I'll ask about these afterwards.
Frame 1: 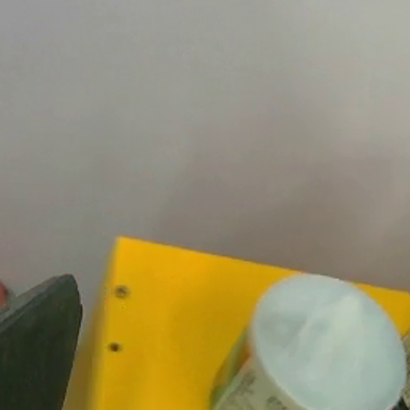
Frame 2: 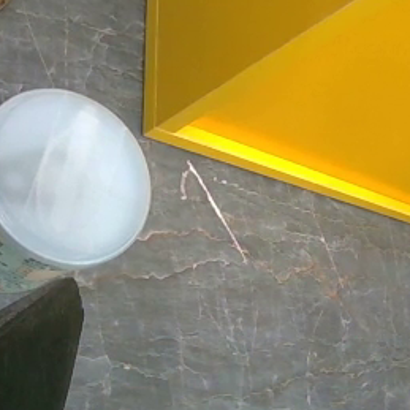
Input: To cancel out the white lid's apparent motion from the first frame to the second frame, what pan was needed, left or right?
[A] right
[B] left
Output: [B]
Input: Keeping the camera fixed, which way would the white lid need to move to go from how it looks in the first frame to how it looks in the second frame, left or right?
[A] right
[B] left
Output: [B]
